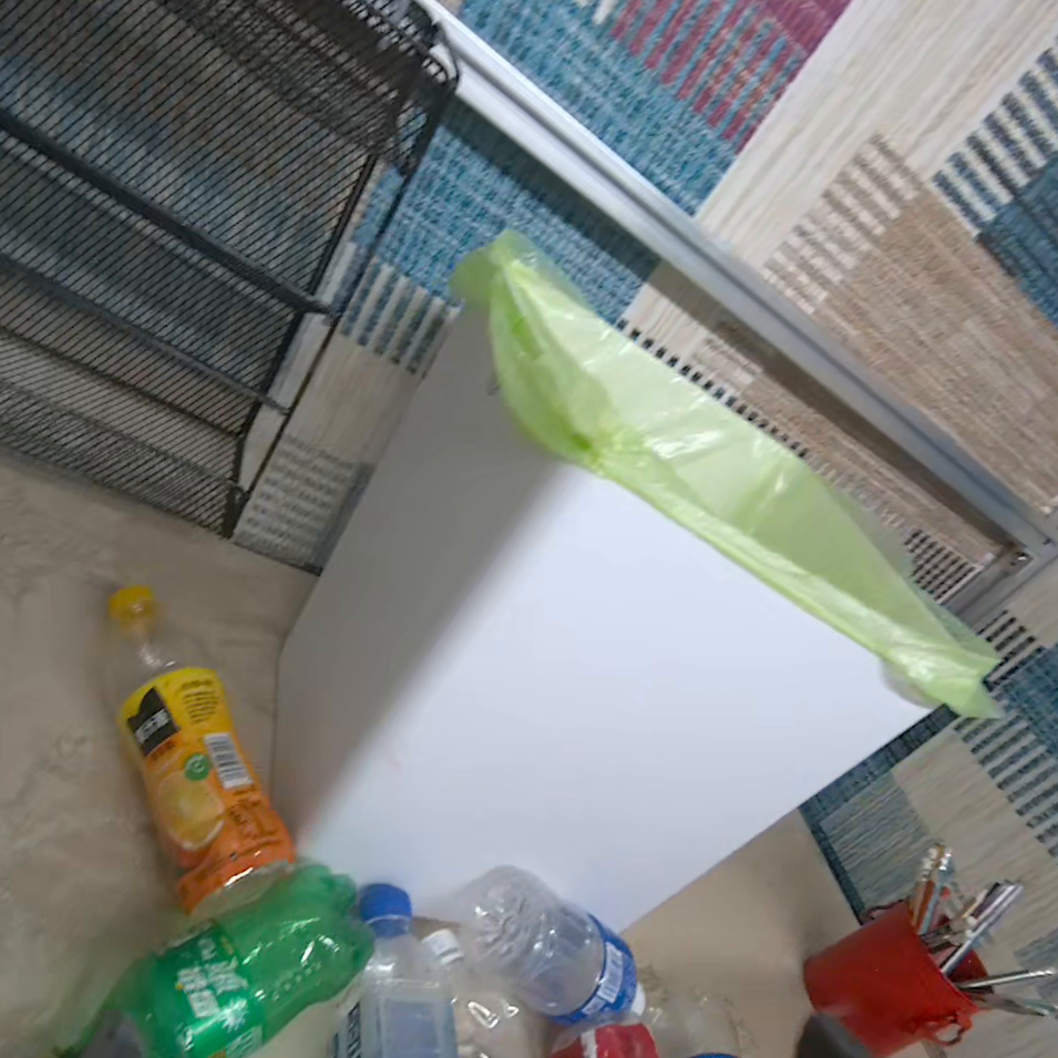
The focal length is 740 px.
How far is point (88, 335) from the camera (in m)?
0.534
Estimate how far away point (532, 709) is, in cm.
35.5
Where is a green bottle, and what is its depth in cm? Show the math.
Location: (277, 957)
Opposite edges: (201, 927), (274, 1034)
Apparent size = √((274 - 201)² + (1034 - 927)²) = 130 px
True size ≈ 5.6 cm
Depth = focal length · true size / apparent size = 740 · 5.6 / 130 = 31.9 cm
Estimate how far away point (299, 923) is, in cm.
36.1
